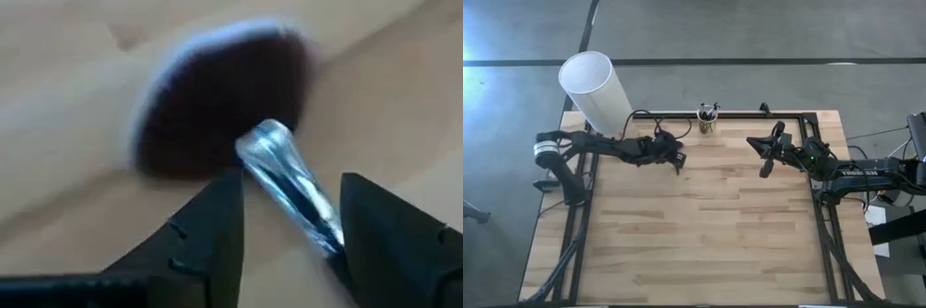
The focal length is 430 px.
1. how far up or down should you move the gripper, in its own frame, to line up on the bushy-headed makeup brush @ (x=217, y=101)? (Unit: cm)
Up by 0.9 centimeters
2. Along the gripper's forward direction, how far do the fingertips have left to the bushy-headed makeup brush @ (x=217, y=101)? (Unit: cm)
Approximately 4.5 centimeters
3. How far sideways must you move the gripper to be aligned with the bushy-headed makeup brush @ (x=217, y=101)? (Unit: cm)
Left by 2.4 centimeters
